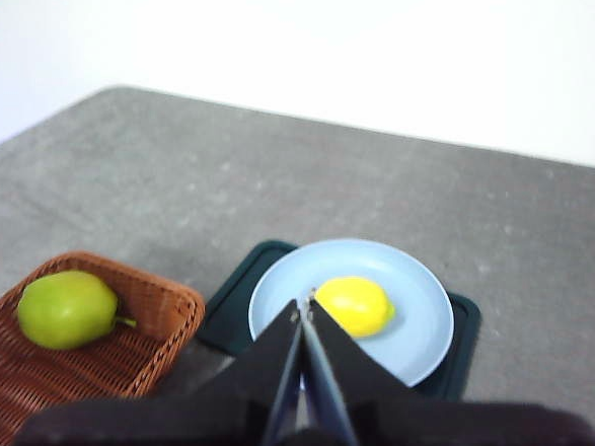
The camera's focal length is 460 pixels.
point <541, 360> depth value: 434 mm
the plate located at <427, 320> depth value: 458 mm
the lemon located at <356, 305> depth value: 422 mm
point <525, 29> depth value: 616 mm
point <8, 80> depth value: 1195 mm
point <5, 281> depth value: 561 mm
